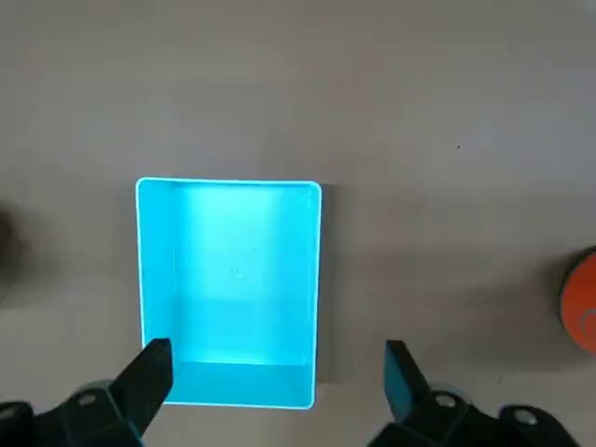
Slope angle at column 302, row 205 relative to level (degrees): 2 degrees
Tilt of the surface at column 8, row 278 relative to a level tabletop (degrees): 0 degrees
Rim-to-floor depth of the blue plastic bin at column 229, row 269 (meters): 0.098 meters
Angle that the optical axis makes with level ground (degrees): 82 degrees
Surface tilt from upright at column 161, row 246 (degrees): 5 degrees
